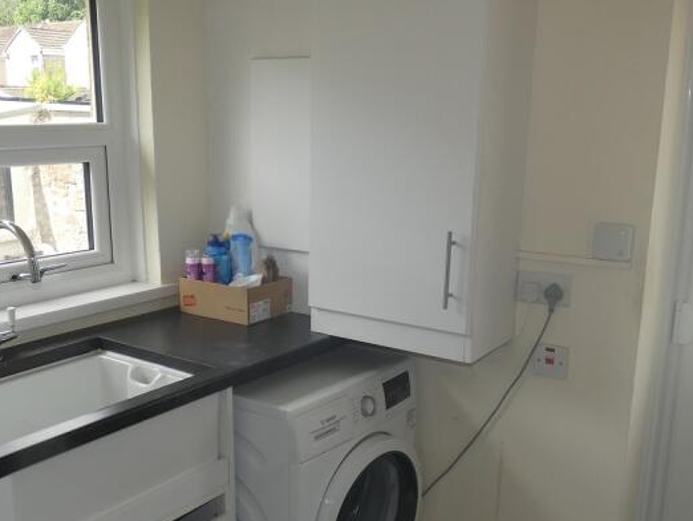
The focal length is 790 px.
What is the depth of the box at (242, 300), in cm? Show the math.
Edge pixels: (179, 302), (291, 300)
Physical size ≈ 36.1 cm
Size in the image = √((291 − 179)² + (302 − 300)²) = 112 px
Depth = focal length × physical size ÷ size in the image = 790 × 36.1 ÷ 112 = 254.6 cm
